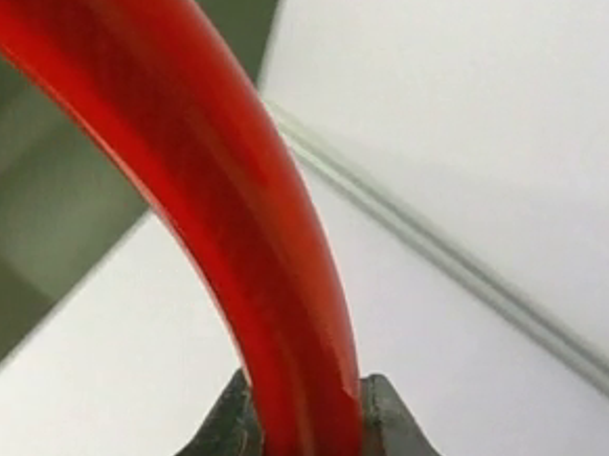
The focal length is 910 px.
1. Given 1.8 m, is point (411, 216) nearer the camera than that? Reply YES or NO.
YES.
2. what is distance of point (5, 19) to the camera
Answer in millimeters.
It's 76 mm away.
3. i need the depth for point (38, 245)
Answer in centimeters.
The camera is 262.3 cm from point (38, 245).
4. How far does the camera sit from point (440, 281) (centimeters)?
It's 108.9 cm away.
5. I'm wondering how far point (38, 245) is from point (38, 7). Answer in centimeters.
Roughly 265.4 cm.
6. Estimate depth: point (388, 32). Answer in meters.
Point (388, 32) sits about 0.924 m away.
